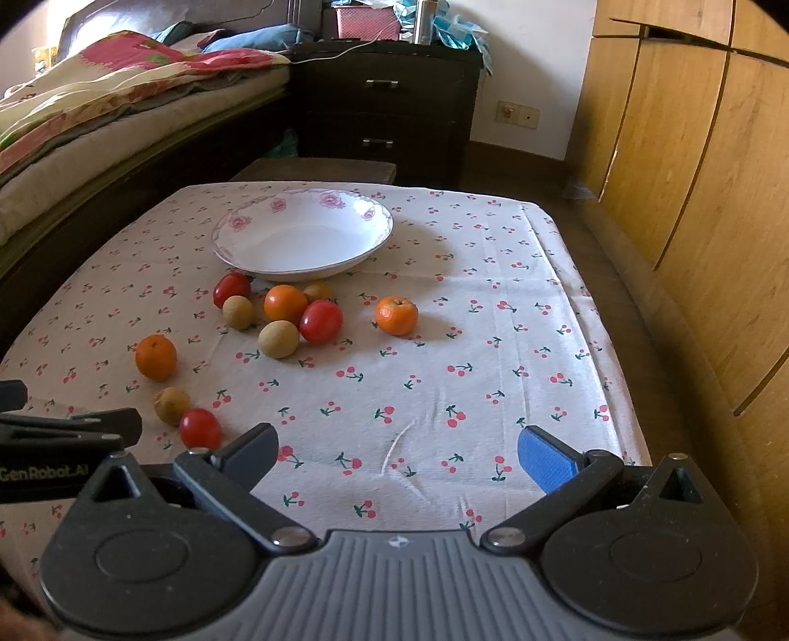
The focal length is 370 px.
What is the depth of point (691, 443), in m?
0.522
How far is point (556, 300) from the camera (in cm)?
33.2
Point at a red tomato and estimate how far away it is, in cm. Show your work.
Location: (321, 321)
Edge pixels: (311, 342), (331, 301)
Span in pixels = √((331 - 311)² + (342 - 301)²) = 46 px
Real span ≈ 3.4 cm
Distance from the camera = focal length × real span / span in pixels = 370 × 3.4 / 46 = 27.3 cm
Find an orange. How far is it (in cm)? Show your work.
Location: (395, 314)
Edge pixels: (376, 313), (417, 318)
Span in pixels = √((417 - 376)² + (318 - 313)²) = 41 px
Real span ≈ 3.2 cm
Distance from the camera = focal length × real span / span in pixels = 370 × 3.2 / 41 = 28.9 cm
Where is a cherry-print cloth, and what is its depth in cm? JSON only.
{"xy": [398, 432], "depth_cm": 22.8}
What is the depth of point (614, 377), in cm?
26.9
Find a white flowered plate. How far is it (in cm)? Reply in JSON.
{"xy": [294, 234], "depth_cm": 38.1}
